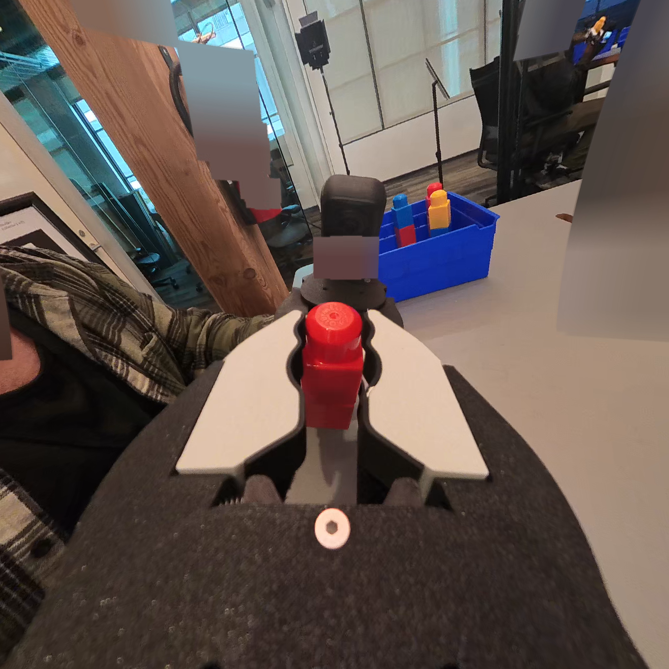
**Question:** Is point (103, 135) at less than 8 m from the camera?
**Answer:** yes

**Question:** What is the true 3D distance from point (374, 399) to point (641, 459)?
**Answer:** 0.29 m

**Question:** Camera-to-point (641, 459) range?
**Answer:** 0.22 m

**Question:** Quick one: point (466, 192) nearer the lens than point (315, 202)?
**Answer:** yes

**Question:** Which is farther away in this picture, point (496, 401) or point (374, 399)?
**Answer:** point (496, 401)

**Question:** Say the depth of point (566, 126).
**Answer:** 1.84 m

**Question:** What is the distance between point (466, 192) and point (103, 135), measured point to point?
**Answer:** 4.64 m

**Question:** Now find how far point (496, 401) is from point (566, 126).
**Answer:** 2.50 m

